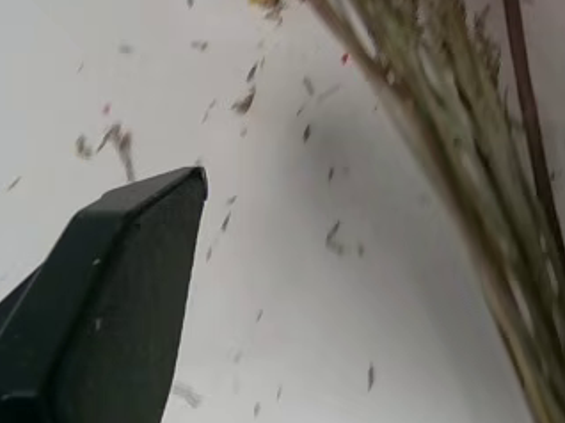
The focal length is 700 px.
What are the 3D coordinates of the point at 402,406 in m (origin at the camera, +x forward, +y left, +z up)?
(0.130, -0.022, -0.035)

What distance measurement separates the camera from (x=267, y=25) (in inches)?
5.81

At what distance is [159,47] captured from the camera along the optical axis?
153 millimetres

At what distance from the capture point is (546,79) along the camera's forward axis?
5.15 inches

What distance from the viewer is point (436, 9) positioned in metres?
0.10

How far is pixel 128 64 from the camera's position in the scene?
15.5cm

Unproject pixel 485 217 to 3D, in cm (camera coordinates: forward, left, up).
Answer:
(10.7, -3.2, -0.1)

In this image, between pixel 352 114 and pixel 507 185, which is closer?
pixel 507 185

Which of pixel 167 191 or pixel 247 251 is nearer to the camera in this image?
pixel 167 191

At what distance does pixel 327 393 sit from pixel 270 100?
0.194 feet

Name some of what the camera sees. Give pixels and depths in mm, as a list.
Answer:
- daisy bouquet (510, 159): 109 mm

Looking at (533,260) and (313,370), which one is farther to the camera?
(313,370)

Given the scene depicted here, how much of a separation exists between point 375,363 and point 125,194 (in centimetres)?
6.3

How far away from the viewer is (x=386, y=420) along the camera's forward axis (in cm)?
13.0

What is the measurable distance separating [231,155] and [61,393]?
85 mm

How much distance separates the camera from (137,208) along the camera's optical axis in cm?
8.5

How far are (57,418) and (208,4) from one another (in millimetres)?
107

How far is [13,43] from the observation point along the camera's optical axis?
0.16 m
